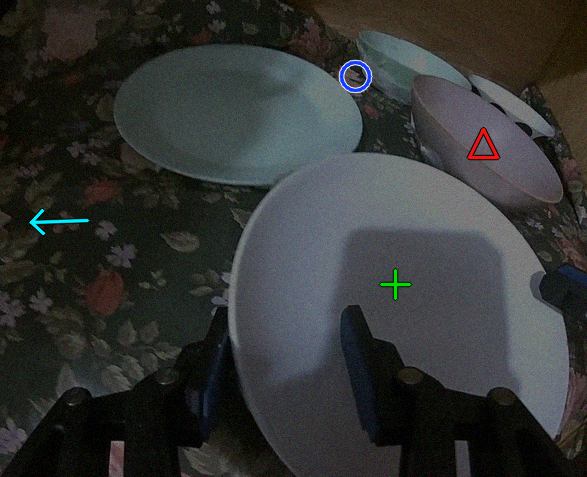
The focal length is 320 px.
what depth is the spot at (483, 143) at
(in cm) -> 27 centimetres
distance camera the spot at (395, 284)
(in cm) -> 15 centimetres
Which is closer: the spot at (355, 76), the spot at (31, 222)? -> The spot at (31, 222)
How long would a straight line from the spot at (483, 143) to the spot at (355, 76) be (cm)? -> 17 centimetres
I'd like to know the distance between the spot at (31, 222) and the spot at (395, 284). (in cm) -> 20 centimetres
